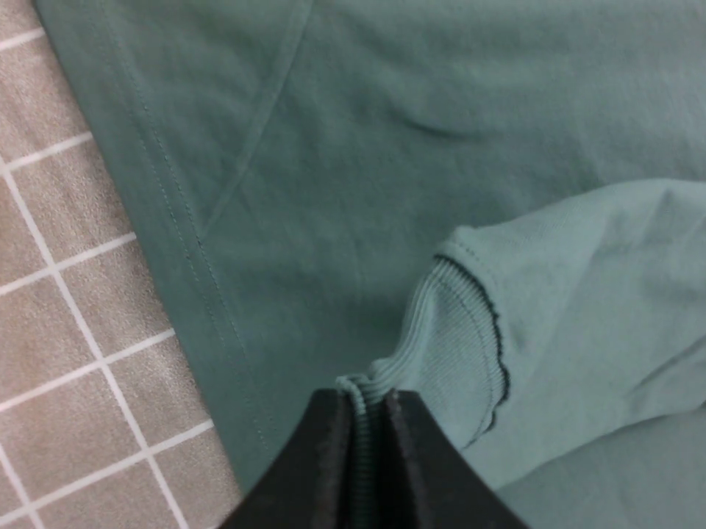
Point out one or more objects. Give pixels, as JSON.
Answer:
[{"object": "ribbed cuff", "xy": [451, 331]}]

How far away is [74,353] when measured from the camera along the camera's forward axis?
0.834ft

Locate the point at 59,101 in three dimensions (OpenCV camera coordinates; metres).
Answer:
(-0.108, -0.060, 0.246)

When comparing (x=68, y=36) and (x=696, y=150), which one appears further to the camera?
(x=696, y=150)

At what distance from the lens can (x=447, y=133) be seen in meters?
0.269

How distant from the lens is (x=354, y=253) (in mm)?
269

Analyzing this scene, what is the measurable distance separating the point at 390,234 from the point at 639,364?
121 mm

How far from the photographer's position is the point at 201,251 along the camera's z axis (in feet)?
0.847

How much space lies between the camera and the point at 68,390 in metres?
0.255

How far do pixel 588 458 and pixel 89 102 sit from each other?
0.255 metres

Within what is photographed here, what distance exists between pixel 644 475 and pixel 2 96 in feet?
1.011

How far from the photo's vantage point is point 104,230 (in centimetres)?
25.3

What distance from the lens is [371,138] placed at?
265mm

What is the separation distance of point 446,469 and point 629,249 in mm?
205

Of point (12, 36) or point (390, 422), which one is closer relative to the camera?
point (390, 422)

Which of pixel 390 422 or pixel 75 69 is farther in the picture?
pixel 75 69

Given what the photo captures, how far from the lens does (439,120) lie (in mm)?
268

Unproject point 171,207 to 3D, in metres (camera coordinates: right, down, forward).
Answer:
(-0.069, -0.022, 0.255)
